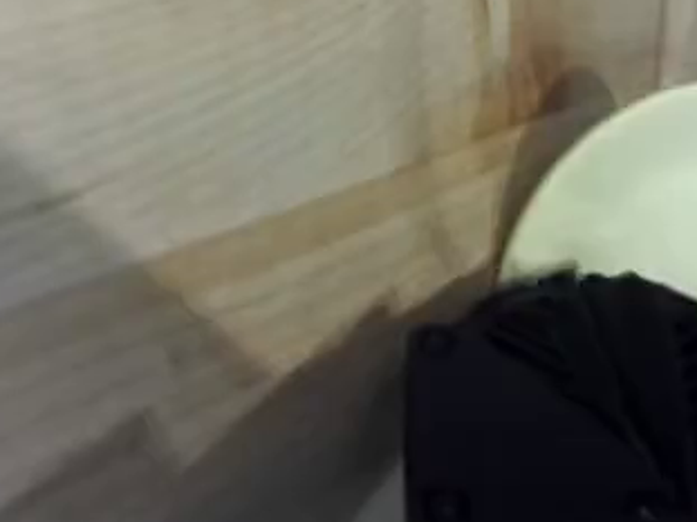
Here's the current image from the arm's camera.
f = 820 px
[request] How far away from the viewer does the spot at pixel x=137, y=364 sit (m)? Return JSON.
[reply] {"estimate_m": 0.118}
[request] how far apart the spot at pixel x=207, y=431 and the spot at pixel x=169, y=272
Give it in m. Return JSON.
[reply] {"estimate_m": 0.028}
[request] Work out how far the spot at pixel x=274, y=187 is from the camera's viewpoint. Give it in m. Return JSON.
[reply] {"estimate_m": 0.134}
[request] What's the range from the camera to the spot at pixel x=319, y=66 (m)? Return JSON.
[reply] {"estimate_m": 0.138}
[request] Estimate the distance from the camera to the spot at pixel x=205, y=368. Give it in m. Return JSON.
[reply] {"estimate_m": 0.128}
